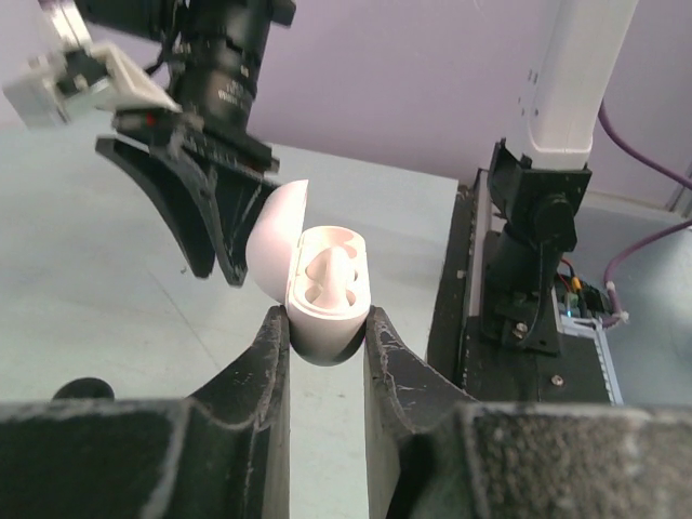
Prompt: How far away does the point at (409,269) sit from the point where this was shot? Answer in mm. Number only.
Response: 511

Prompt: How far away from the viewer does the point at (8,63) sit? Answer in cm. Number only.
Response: 71.1

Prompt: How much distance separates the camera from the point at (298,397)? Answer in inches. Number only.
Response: 14.0

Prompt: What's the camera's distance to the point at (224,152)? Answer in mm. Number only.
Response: 287

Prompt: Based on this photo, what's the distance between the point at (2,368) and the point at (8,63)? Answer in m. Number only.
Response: 0.592

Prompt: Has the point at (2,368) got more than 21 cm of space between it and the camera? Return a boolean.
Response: True

